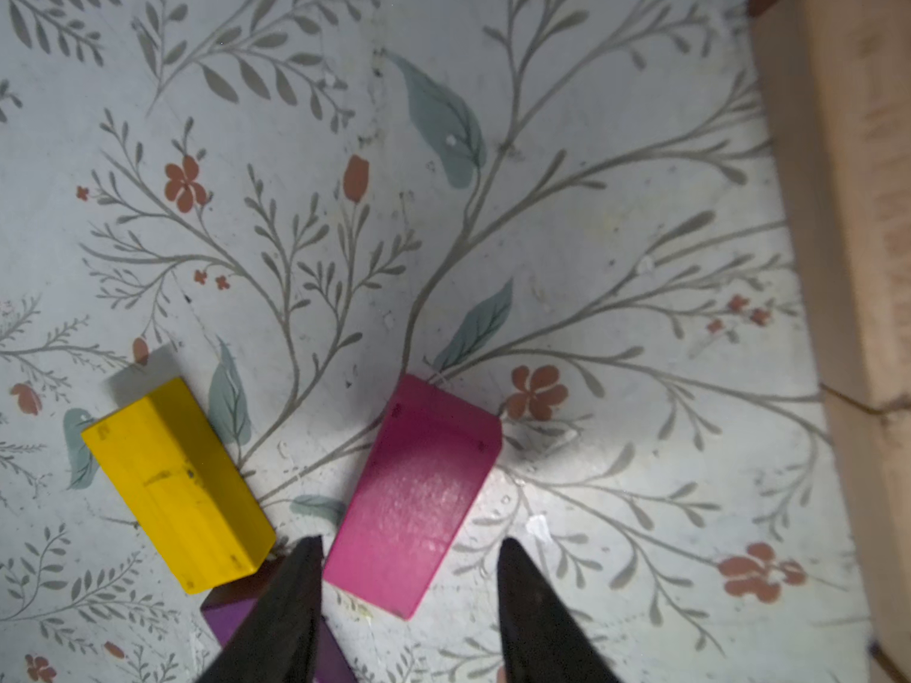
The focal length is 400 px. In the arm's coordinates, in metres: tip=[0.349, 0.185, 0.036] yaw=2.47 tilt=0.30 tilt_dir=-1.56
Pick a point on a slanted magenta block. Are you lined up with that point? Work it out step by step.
Slanted magenta block: pixel (416, 489)
Going straight down, the gripper lands at: (422, 531)
Gap right in the picture ≈ -0.002 m
Gap up in the picture ≈ 0.012 m
Picture right, in the arm's axes = (cos(yaw), sin(yaw)) = (cos(2.47), sin(2.47)) = (-0.783, 0.622)
Picture up, in the arm's axes = (-sin(yaw), cos(yaw)) = (-0.622, -0.783)
Move = gap right · picture right + gap up · picture up = -0.002 · (-0.783, 0.622) + 0.012 · (-0.622, -0.783) = (-0.006, -0.011) m
New position = tip + move = (0.349, 0.185) + (-0.006, -0.011) = (0.343, 0.174) m
Length of the move = √((-0.006)² + (-0.011)²) = 0.013 m
Lined up (within 0.02 m)? 0.013 < 0.02, so yes
